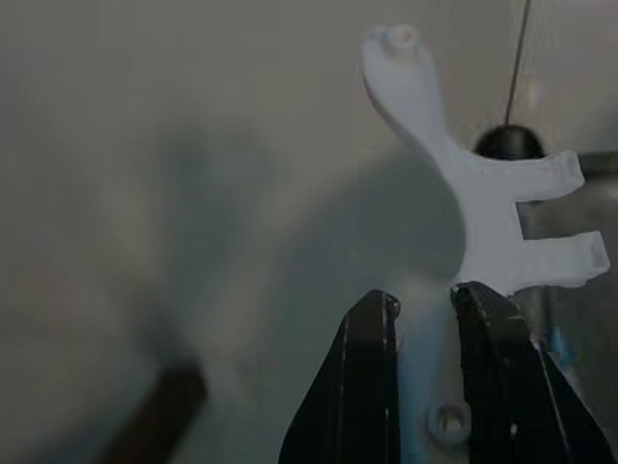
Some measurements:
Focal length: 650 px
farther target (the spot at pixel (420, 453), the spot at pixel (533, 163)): The spot at pixel (533, 163)
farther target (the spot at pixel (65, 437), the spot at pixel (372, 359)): The spot at pixel (65, 437)
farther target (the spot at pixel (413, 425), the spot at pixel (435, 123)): The spot at pixel (435, 123)
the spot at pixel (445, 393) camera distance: 9.5 cm
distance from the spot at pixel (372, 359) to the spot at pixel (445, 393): 1.7 cm
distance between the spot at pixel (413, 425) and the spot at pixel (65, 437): 82.0 cm
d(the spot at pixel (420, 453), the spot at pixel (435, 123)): 6.6 cm
